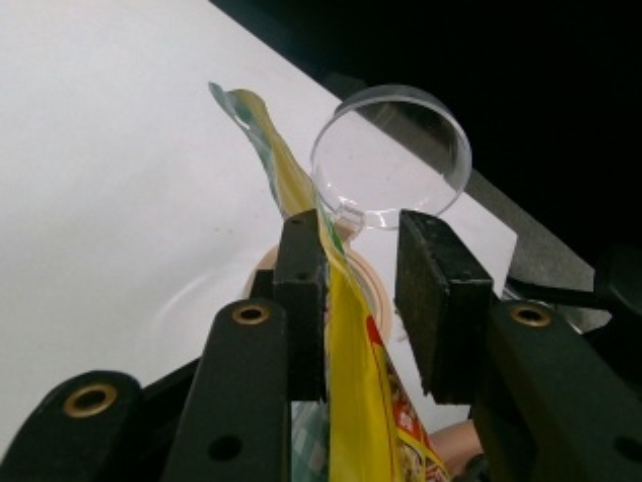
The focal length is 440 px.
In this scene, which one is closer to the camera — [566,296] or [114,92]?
[114,92]

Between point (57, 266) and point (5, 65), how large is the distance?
17.3cm

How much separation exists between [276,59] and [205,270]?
257 mm

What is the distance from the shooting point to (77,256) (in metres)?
0.281

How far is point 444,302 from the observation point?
77 millimetres

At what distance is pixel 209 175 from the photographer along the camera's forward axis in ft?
1.158

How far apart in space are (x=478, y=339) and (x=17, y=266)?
0.925 feet

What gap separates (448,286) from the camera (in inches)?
3.02

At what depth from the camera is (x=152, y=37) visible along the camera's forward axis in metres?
0.400

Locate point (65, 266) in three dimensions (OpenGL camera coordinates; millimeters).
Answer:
(-162, -16, -275)

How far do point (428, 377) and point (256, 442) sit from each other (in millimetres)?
45

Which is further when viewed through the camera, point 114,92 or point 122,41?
point 122,41

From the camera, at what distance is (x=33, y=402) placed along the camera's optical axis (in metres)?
0.235

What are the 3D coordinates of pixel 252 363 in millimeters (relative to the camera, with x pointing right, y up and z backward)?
(-10, -17, -62)

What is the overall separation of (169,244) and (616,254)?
1.257ft

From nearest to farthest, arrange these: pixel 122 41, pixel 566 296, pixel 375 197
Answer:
pixel 375 197
pixel 122 41
pixel 566 296

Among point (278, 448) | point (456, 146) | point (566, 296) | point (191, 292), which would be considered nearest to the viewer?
point (278, 448)

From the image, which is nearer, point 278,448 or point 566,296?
point 278,448

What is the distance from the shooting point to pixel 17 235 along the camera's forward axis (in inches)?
10.68

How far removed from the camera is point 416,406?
0.329 metres

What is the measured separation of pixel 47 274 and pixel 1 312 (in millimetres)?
32

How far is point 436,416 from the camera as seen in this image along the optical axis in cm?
33.1

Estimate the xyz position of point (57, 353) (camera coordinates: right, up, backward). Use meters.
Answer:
(-0.152, -0.065, -0.251)
